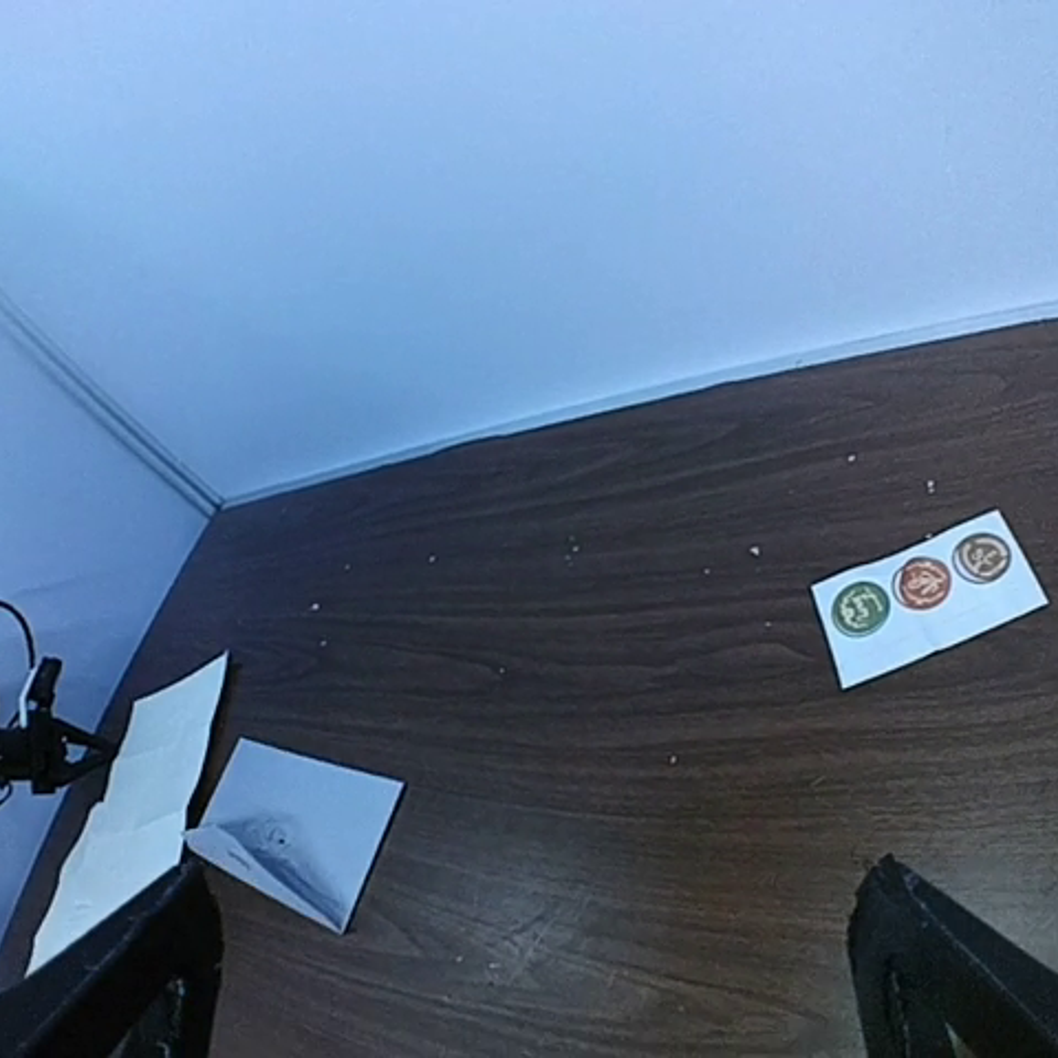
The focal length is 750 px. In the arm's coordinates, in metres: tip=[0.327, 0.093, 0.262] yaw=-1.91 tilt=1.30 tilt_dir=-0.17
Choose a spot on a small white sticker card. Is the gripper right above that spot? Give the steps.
Small white sticker card: at (900, 607)
Where the gripper would land: (858, 1041)
Error right in the picture ≈ 0.074 m
Error up in the picture ≈ 0.202 m
Picture right, in the arm's axes = (cos(yaw), sin(yaw)) = (cos(-1.91), sin(-1.91)) = (-0.333, -0.943)
Picture up, in the arm's axes = (-sin(yaw), cos(yaw)) = (0.943, -0.333)
Move = error right × picture right + error up × picture up = 0.074 × (-0.333, -0.943) + 0.202 × (0.943, -0.333) = (0.166, -0.137) m
New position = tip + move = (0.327, 0.093) + (0.166, -0.137) = (0.493, -0.044) m
Length of the move = √(0.166² + (-0.137)²) = 0.215 m
Lined up (within 0.02 m)? 0.215 ≥ 0.02, so no
